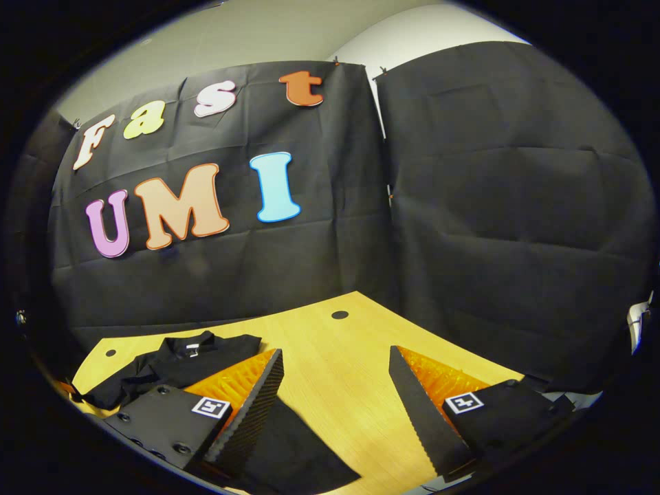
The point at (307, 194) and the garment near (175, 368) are 0.754 meters apart.
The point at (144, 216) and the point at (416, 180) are 1.097 meters apart.
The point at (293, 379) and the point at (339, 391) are 0.100 meters apart.
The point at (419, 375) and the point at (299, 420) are 0.294 meters apart.
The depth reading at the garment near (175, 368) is 0.344 meters.
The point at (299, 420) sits 0.252 meters from the camera.
